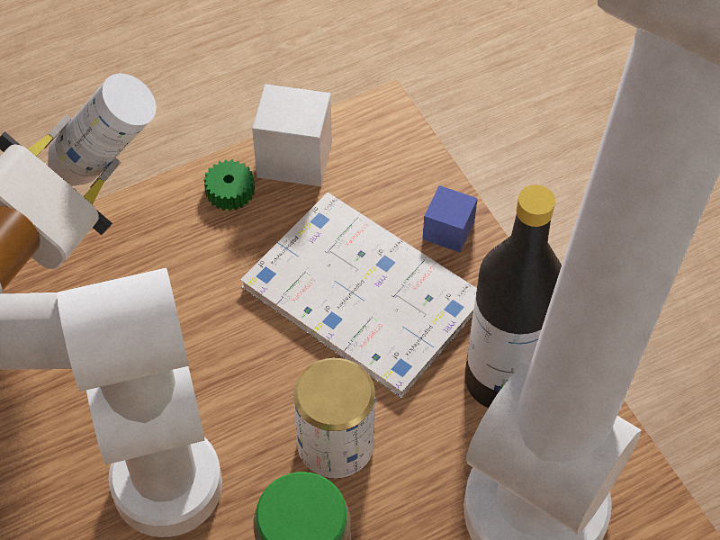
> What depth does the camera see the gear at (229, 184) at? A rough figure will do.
Around 1.4 m.
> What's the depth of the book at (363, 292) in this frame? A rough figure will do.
Maybe 1.4 m.
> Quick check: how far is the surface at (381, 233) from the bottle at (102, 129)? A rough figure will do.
0.3 m or so.
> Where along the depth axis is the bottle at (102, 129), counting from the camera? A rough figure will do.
It's roughly 1.2 m from the lens.
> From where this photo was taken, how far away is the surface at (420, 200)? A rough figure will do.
Roughly 1.5 m.
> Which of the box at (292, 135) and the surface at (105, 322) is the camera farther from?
The box at (292, 135), I'd say.
